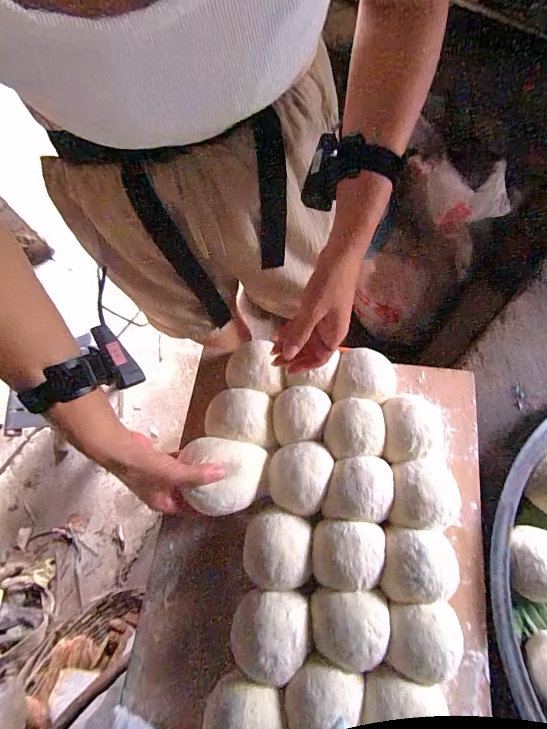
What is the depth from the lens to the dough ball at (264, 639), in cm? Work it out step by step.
Opposite edges: (269, 591), (269, 686)
Physical size across the line of sight ≈ 10.3 cm
Apparent size = 686 - 591 = 95 px
Focal length ≈ 360 px
Distance from the camera = focal length · physical size / apparent size = 360 · 10.3 / 95 = 39.0 cm
